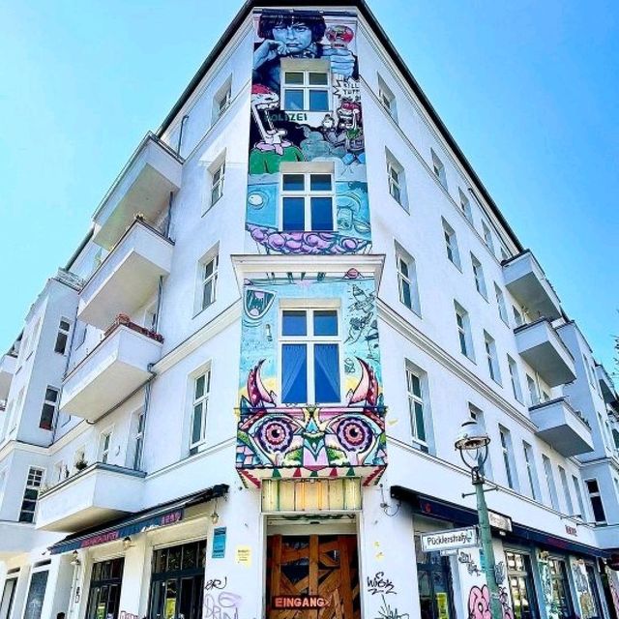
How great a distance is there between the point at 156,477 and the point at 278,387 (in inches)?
174

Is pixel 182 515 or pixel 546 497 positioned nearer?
pixel 182 515

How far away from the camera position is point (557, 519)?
17.4 metres

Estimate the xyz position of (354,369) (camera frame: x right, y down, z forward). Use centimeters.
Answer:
(80, 107, 942)

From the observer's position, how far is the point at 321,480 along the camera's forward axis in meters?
8.95

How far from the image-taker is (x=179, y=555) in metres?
10.8

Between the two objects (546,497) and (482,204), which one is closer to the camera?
(546,497)

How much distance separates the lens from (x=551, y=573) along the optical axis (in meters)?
15.9

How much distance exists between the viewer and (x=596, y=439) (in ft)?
77.6

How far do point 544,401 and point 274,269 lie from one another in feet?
48.3

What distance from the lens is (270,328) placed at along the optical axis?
980cm

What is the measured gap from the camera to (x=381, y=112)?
1492 centimetres

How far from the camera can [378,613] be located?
840 cm

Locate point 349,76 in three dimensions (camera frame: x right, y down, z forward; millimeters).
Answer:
(1045, -6053, 13844)

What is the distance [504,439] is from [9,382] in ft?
79.5

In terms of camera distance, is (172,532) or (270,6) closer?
(172,532)

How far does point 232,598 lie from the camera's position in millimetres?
8570

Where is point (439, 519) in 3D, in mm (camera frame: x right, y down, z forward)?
(2533, 4096, 10359)

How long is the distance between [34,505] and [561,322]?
26385mm

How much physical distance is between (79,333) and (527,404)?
58.1 feet

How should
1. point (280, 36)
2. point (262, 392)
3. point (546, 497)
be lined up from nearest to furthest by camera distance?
point (262, 392) < point (280, 36) < point (546, 497)

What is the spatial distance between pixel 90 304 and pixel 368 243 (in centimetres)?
929

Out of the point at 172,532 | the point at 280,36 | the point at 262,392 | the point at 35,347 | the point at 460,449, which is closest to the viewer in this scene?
the point at 460,449
